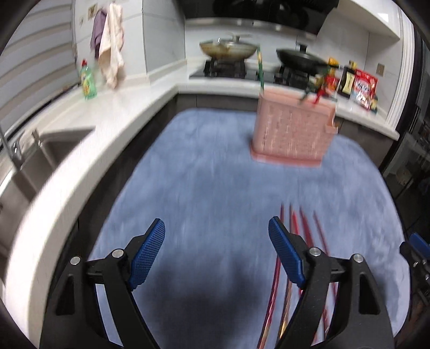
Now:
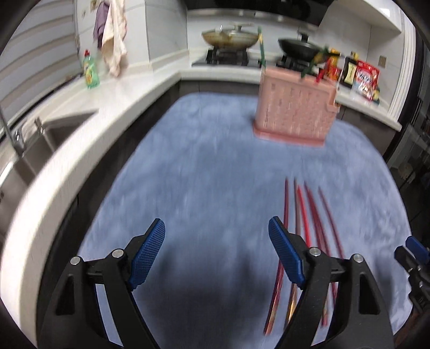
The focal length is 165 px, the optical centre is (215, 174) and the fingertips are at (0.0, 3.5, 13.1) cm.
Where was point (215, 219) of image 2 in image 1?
[212, 248]
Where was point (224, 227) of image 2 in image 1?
[220, 256]
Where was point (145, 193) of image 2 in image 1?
[144, 220]
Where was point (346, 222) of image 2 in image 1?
[339, 245]
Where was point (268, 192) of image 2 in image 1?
[264, 219]
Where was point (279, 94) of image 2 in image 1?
[277, 118]
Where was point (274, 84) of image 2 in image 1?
[273, 108]
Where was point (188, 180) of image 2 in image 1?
[185, 208]
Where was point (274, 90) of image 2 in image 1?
[272, 113]
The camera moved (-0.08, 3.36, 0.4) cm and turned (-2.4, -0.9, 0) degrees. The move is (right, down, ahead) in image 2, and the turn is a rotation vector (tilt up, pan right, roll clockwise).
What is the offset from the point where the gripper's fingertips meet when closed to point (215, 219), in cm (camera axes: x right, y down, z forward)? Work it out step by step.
Same point in image 1: (212, 248)
Lens distortion: too large to triangulate
Depth ≈ 21.5 cm
Right of the camera ≈ 0.1 cm
Down from the camera ≈ 6.1 cm
From the fingertips = (right, down, depth) - fingertips = (0.1, 6.1, 21.5) - (0.0, 3.5, 13.1) = (0.1, 2.6, 8.4) cm
Between the fingers? no
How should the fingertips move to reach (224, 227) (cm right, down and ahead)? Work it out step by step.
Same point in image 1: (220, 256)
Lens distortion: too large to triangulate
Depth ≈ 20.7 cm
Right of the camera ≈ 1.2 cm
Down from the camera ≈ 6.9 cm
From the fingertips = (right, down, depth) - fingertips = (1.2, 6.9, 20.7) - (0.0, 3.5, 13.1) = (1.2, 3.4, 7.6) cm
Between the fingers? no
